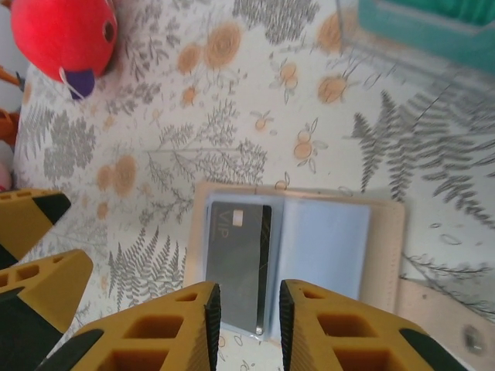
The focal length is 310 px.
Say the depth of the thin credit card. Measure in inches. 8.6 inches
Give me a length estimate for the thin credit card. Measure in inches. 3.4 inches
